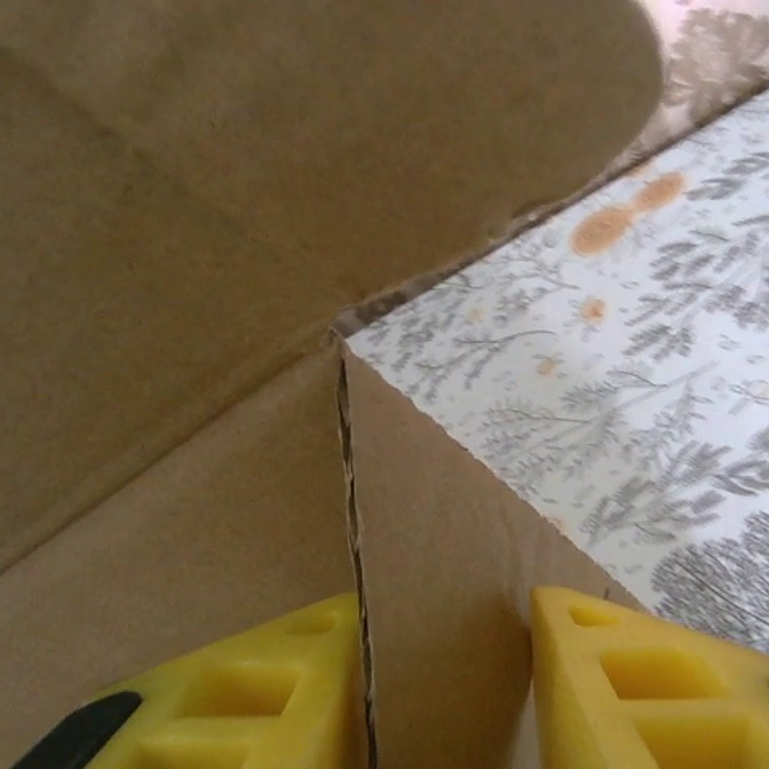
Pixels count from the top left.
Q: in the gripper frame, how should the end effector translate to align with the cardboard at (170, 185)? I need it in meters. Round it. Left: 0.03 meters, up: 0.06 meters.
